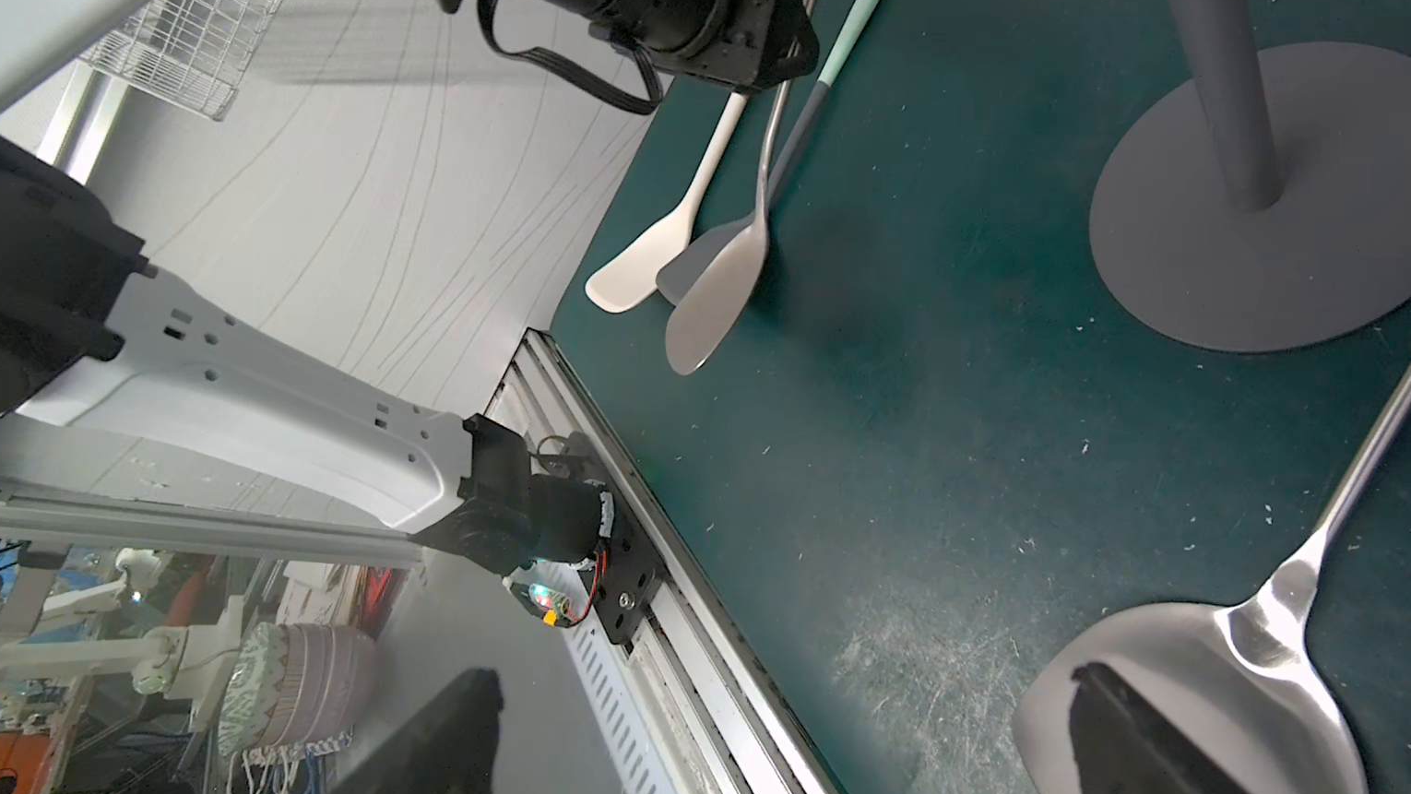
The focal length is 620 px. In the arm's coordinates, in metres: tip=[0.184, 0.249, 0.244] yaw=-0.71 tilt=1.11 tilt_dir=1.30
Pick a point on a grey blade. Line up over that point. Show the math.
Grey blade: pixel (677, 277)
Going straight down, the gripper lands at: (1152, 705)
Error right in the picture ≈ -0.273 m
Error up in the picture ≈ 0.288 m
Picture right, in the arm's axes = (cos(yaw), sin(yaw)) = (cos(-0.71), sin(-0.71)) = (0.758, -0.652)
Picture up, in the arm's axes = (-sin(yaw), cos(yaw)) = (0.652, 0.758)
Move = error right * picture right + error up * picture up = -0.273 * (0.758, -0.652) + 0.288 * (0.652, 0.758) = (-0.019, 0.396) m
Target = tip + move = (0.184, 0.249) + (-0.019, 0.396) = (0.165, 0.645) m
Distance to move = sqrt((-0.019)^2 + 0.396^2) = 0.396 m
Lined up before moving (within 0.02 m)? 0.396 >= 0.02, so no
